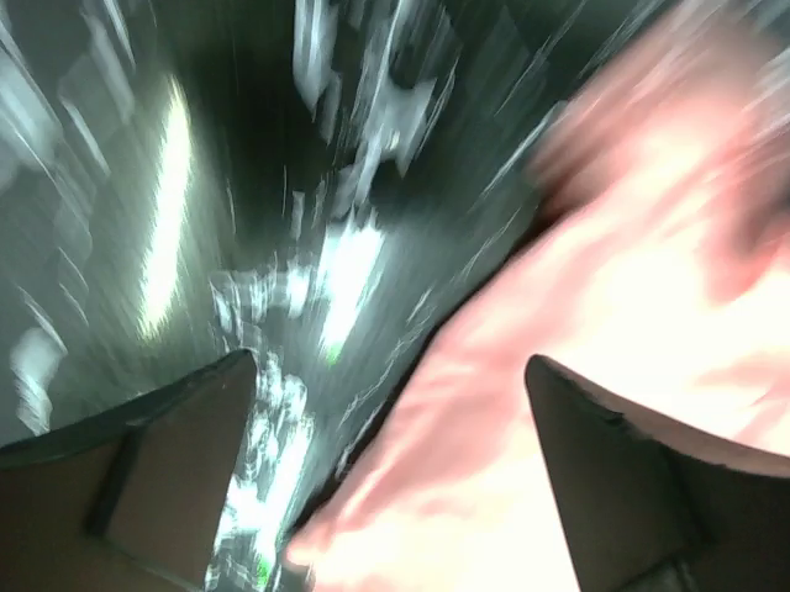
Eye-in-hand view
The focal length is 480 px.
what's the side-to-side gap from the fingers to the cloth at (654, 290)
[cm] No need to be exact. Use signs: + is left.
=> -11
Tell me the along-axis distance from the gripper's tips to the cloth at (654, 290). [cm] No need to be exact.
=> 5
